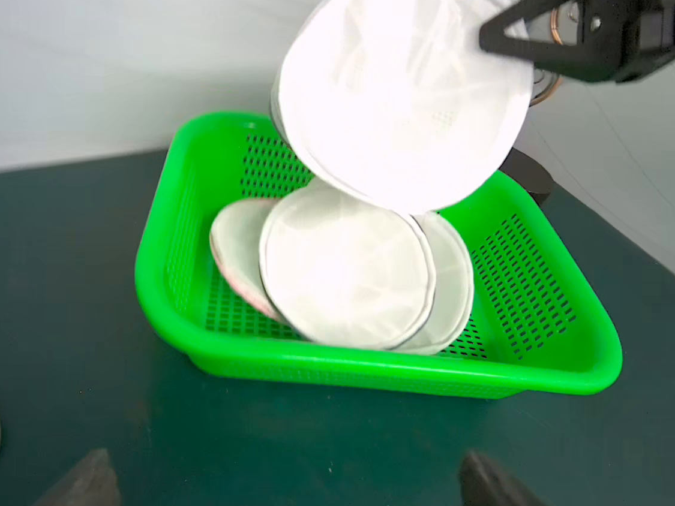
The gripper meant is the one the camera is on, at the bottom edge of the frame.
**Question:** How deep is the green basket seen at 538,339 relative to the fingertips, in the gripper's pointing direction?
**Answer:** About 23.2 cm, forward only.

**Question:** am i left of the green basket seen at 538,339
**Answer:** yes

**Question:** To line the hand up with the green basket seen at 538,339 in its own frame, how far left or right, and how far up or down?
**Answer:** You'd move 22.8 cm right and 14.8 cm down.

